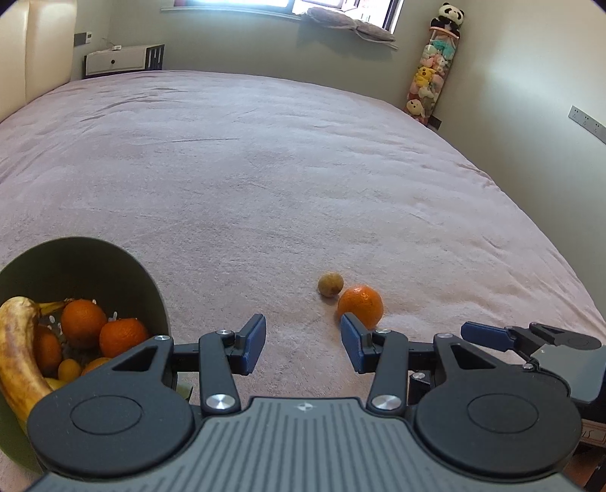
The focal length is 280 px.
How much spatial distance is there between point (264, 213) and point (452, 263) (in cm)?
29.9

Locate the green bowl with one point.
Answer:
(114,265)

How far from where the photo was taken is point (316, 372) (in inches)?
9.49

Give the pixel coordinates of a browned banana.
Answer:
[15, 341]

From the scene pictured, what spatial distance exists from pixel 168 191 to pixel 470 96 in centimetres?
223.7

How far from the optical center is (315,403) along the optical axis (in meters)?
0.062

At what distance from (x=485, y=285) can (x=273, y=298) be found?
1.098 feet

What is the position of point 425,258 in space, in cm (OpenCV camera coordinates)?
(18.0, 0.7, 39.6)

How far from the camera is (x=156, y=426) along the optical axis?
4.7cm

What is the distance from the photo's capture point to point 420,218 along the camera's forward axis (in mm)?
479

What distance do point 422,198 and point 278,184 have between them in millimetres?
300

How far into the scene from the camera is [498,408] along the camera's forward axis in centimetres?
4.9

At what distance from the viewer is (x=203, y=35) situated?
4.885 feet

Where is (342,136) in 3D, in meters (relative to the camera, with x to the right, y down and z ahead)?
(0.103, -0.318, 0.721)

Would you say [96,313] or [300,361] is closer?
[96,313]

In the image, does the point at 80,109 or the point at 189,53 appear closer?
the point at 80,109

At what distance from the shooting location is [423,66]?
1.801 m

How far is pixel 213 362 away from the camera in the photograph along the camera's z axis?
80mm

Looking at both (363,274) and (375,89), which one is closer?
(363,274)
